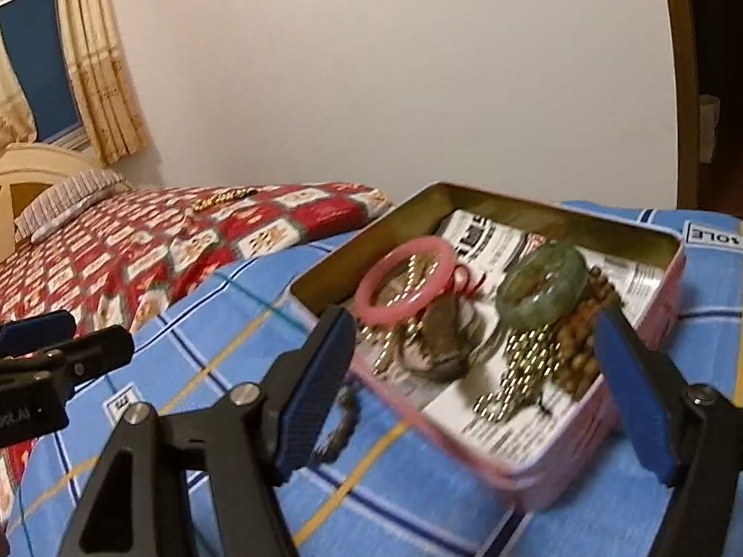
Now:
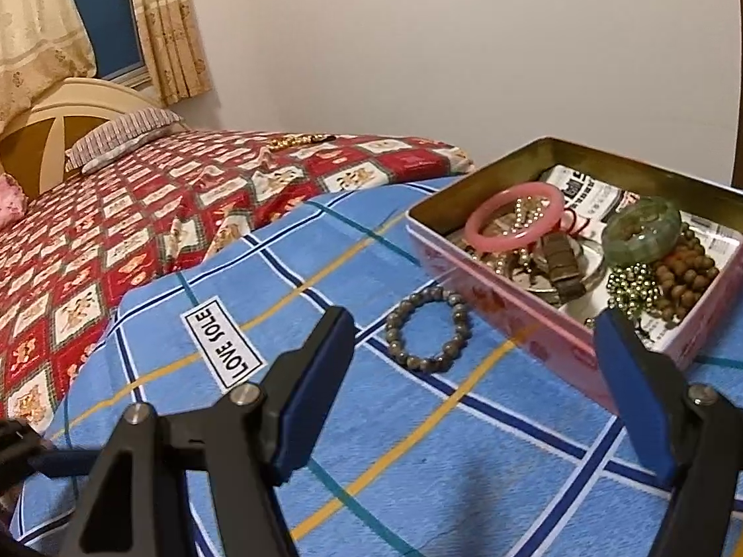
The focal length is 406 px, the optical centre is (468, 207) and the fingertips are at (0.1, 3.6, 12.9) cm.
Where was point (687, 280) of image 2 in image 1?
[589, 347]
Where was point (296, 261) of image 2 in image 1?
[201, 341]
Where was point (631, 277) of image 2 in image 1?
[526, 346]
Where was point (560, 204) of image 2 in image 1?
[450, 262]
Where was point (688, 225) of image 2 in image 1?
[600, 269]
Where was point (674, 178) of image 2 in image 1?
[579, 217]
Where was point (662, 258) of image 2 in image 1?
[566, 318]
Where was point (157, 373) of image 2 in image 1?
[88, 463]
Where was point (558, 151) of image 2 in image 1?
[454, 195]
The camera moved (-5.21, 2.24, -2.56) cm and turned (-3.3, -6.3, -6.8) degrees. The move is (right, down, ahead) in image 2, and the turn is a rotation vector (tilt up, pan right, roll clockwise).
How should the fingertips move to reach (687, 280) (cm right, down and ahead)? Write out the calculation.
In image 1: (589, 347)
Lens distortion: too large to triangulate
Depth ≈ 19.7 cm
Right of the camera ≈ 12.1 cm
Down from the camera ≈ 4.0 cm
Offset = (right, down, depth) - fingertips = (12.1, 4.0, 19.7) - (0.1, 3.6, 12.9) = (12.0, 0.4, 6.8) cm
Between the fingers? no
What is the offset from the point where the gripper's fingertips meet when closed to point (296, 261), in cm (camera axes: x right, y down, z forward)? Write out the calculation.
In image 1: (201, 341)
Lens distortion: too large to triangulate
Depth ≈ 31.8 cm
Right of the camera ≈ -14.5 cm
Down from the camera ≈ 4.5 cm
Offset = (right, down, depth) - fingertips = (-14.5, 4.5, 31.8) - (0.1, 3.6, 12.9) = (-14.6, 0.9, 18.9) cm
Between the fingers? no
